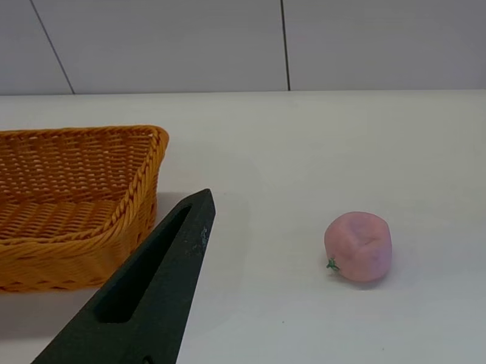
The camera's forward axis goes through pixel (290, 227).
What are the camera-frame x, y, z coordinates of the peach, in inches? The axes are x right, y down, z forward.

(2.5, 0.4, 14.7)

